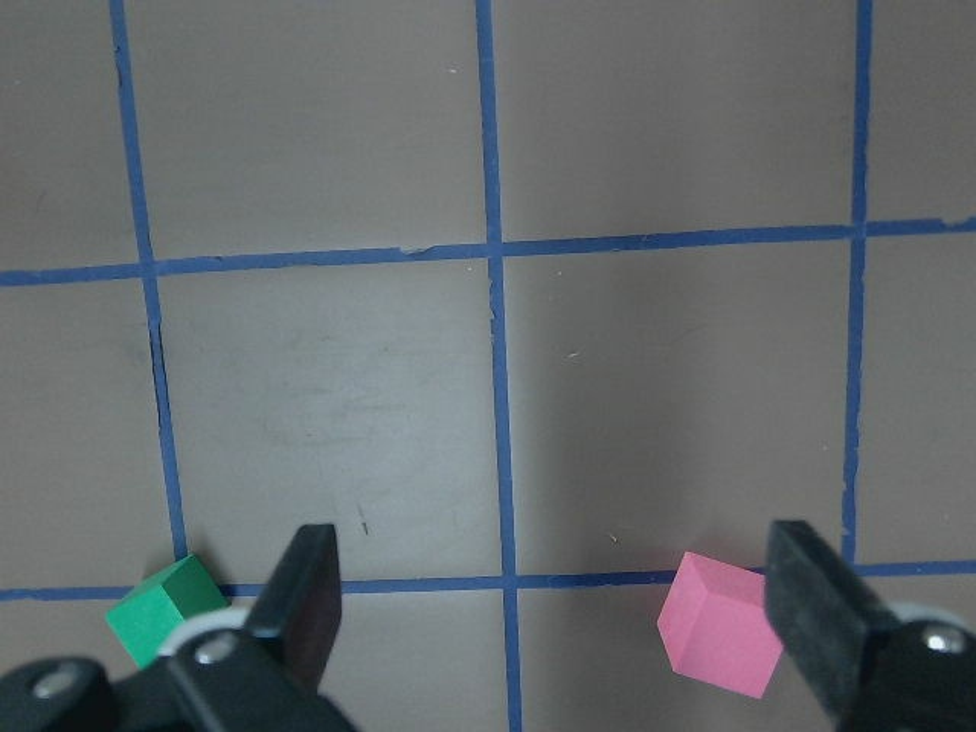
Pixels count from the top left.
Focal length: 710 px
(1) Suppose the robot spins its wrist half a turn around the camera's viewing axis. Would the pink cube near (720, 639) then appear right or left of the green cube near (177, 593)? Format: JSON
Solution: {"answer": "left"}
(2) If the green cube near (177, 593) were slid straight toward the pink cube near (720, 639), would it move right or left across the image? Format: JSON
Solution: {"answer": "right"}
